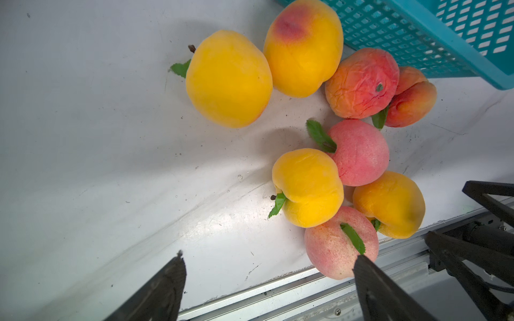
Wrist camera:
Compared with the fingertips, the peach at (x=332, y=253) sits off to the side by 7.0 cm to the right.
Lining up the fingers on the teal basket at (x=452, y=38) means moving them 15.7 cm to the right and 10.6 cm up.
Distance from the fingertips to the green leaf at (x=318, y=135): 16.6 cm.
The gripper's remaining advance to be level with the peach at (x=332, y=253) is 6.0 cm.
The along-axis distance from the fingertips to the teal basket works out to 11.4 cm.
